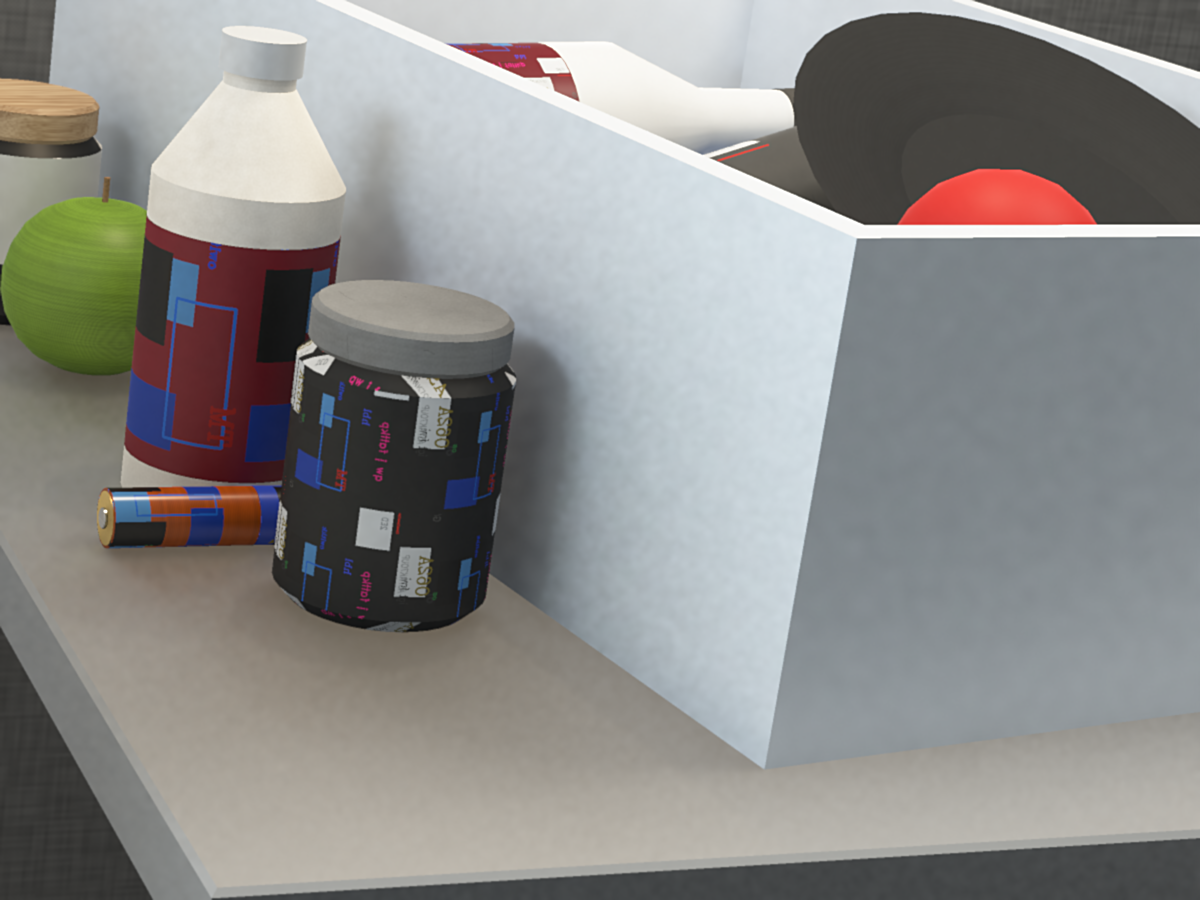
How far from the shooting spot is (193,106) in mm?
1202

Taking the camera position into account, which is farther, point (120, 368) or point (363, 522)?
point (120, 368)

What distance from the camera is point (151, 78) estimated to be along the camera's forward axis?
1235mm

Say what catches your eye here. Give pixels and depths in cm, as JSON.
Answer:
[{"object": "jar", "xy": [395, 455], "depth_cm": 92.3}]

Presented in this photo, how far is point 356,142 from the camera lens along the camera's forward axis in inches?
42.68

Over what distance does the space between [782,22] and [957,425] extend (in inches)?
25.66

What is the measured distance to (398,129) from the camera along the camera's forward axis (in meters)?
1.057

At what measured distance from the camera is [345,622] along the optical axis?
37.25 inches

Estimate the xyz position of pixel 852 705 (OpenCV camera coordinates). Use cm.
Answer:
(7.9, 8.0, 89.5)

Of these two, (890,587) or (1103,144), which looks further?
(1103,144)

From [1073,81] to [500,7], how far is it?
349mm

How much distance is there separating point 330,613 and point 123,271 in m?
0.253

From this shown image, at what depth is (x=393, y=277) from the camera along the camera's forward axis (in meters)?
1.065

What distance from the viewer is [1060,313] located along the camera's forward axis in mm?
888

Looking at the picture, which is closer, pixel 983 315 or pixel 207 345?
pixel 983 315

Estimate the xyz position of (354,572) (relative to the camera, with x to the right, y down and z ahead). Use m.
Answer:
(-0.080, 0.040, 0.936)

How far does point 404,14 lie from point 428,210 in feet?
1.265

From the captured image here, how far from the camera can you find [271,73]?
39.38 inches
